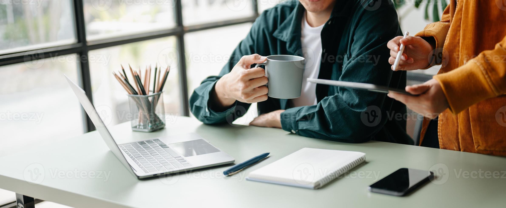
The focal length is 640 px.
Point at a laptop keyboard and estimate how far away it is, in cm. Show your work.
Location: (154, 156)
Edges: (118, 146), (190, 165)
Size in the image = √((190 − 118)² + (165 − 146)²) = 74 px
Actual size ≈ 16.7 cm
Depth = focal length × actual size ÷ size in the image = 640 × 16.7 ÷ 74 = 144.4 cm
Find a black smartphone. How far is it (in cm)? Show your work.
Location: (401, 182)
Edges: (369, 190), (433, 173)
Size in the image = √((433 − 369)² + (190 − 173)²) = 66 px
Actual size ≈ 12.8 cm
Depth = focal length × actual size ÷ size in the image = 640 × 12.8 ÷ 66 = 124.1 cm
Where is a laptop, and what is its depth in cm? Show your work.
Location: (156, 148)
Edges: (65, 76), (232, 161)
Size in the image = √((232 − 65)² + (161 − 76)²) = 187 px
Actual size ≈ 41.0 cm
Depth = focal length × actual size ÷ size in the image = 640 × 41.0 ÷ 187 = 140.3 cm
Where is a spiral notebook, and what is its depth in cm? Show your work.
Location: (307, 168)
Edges: (246, 178), (364, 158)
Size in the image = √((364 − 246)² + (178 − 158)²) = 120 px
Actual size ≈ 24.2 cm
Depth = focal length × actual size ÷ size in the image = 640 × 24.2 ÷ 120 = 129.1 cm
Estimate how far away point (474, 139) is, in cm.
135.5
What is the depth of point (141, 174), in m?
1.286
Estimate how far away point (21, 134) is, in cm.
214.2
